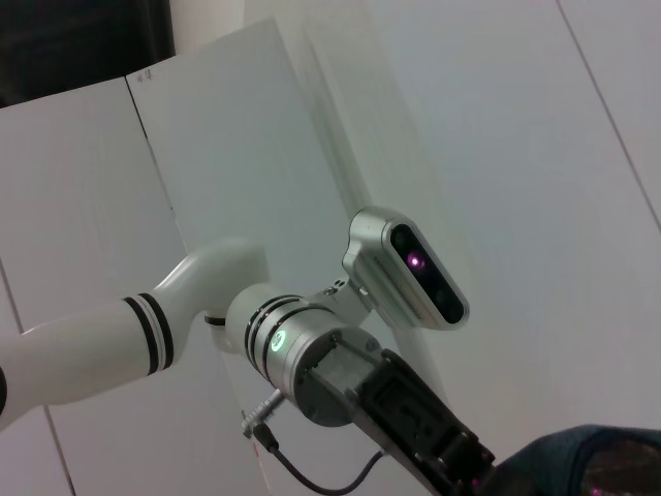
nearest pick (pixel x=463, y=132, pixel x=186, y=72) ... Pixel x=463, y=132
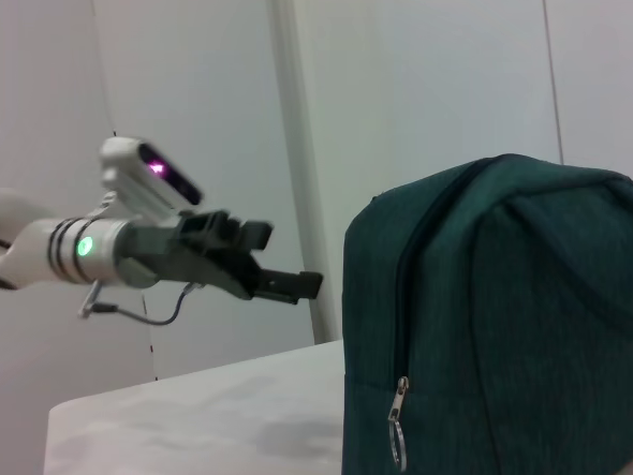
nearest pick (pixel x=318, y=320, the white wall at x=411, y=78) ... The white wall at x=411, y=78
